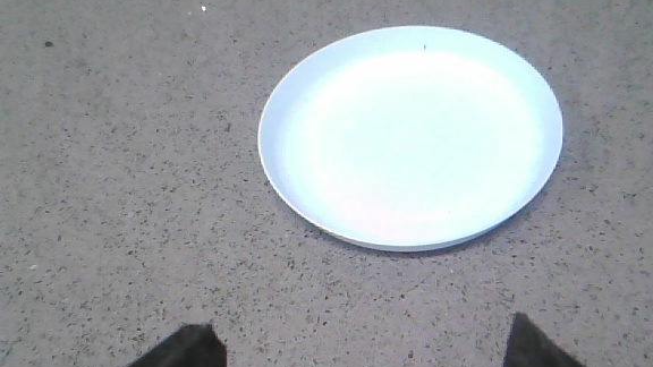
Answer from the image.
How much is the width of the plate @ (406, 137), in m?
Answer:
Just about 0.183 metres.
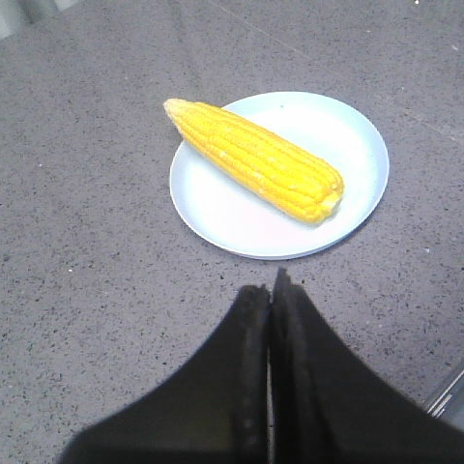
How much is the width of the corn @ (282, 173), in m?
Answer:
Just about 0.049 metres.
